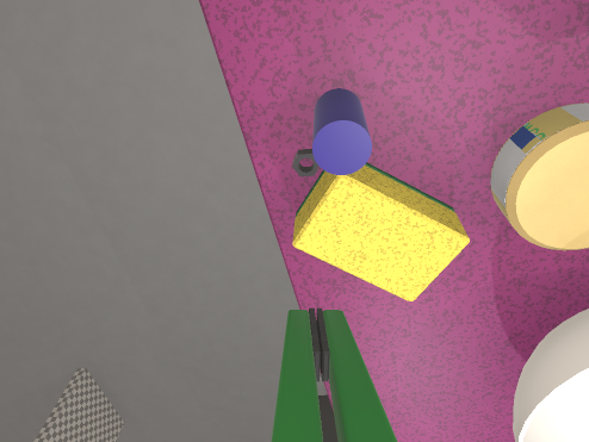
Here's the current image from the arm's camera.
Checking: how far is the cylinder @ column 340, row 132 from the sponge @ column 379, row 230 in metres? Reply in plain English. I'd say 0.077 meters.
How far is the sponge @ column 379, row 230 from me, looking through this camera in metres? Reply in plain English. Around 0.262 meters.
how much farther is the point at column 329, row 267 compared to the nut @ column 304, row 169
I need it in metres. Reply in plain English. Depth difference is 0.048 meters.
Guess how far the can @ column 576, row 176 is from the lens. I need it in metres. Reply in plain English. Its depth is about 0.242 meters.
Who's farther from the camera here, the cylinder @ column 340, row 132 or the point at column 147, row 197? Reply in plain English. The point at column 147, row 197 lies farther out.
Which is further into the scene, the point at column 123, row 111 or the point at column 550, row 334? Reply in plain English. That would be the point at column 123, row 111.
